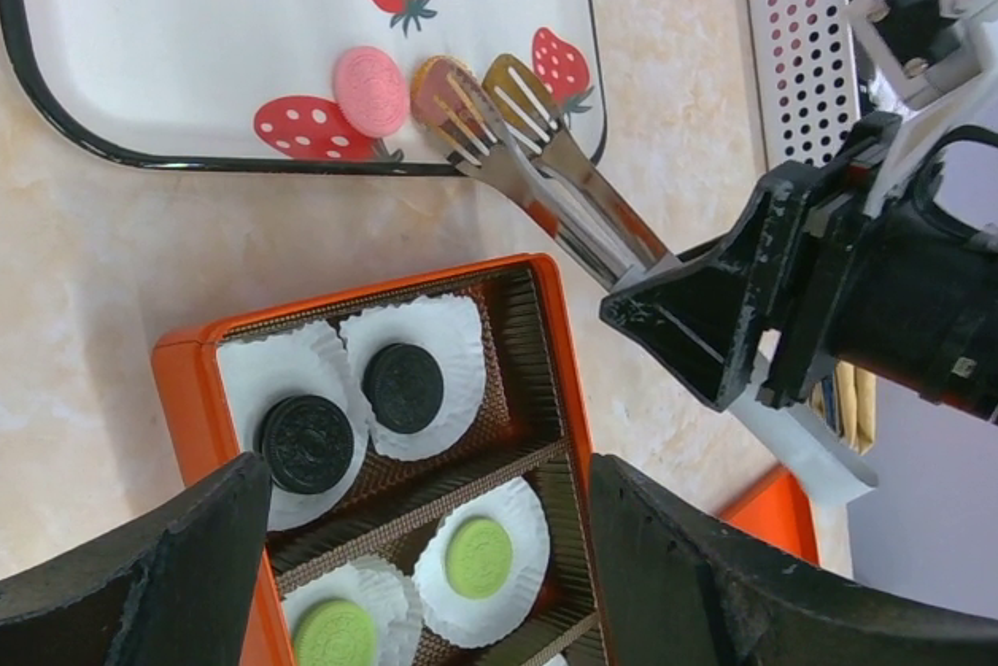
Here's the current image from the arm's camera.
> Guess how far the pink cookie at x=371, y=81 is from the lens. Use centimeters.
35.5 centimeters from the camera.
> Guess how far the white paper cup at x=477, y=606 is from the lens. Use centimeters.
38.6 centimeters from the camera.
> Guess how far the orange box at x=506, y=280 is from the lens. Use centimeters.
38.0 centimeters from the camera.
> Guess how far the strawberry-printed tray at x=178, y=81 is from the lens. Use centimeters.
29.6 centimeters from the camera.
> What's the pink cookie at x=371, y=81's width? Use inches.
I'd estimate 1.7 inches.
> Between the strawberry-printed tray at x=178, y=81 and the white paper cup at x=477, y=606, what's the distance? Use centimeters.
Around 30.4 centimeters.
